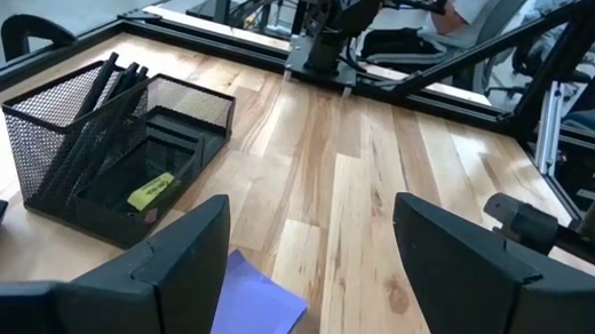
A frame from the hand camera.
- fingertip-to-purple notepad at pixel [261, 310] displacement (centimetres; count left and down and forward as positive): (2.9, 15.8, 12.7)
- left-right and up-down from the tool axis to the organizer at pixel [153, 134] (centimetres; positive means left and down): (14.1, 5.7)
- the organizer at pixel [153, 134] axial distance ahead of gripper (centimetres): 25.2
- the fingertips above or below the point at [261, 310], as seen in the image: above
